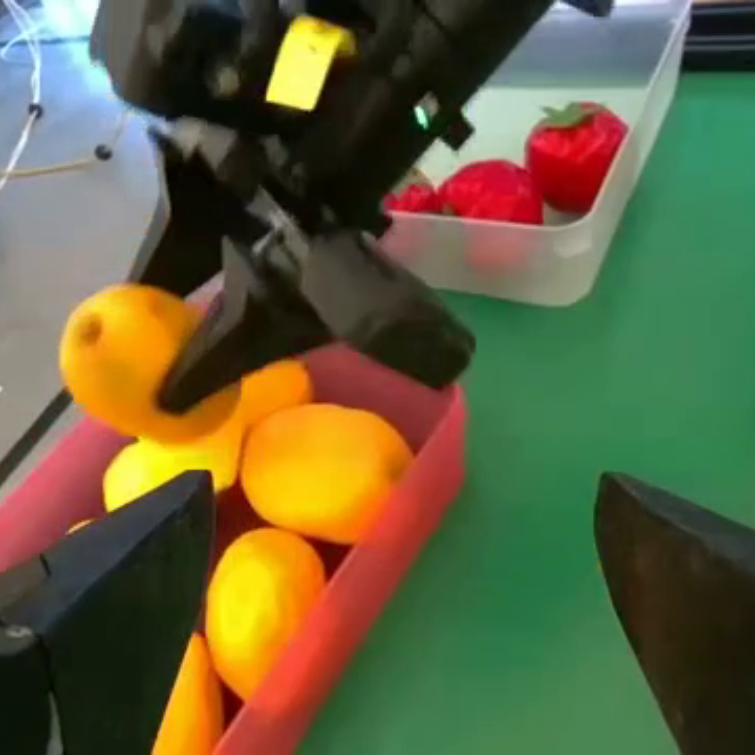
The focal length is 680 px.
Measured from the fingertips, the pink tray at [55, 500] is 313 mm away.
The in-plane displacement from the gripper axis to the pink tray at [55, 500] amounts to 170 mm left and 131 mm down.
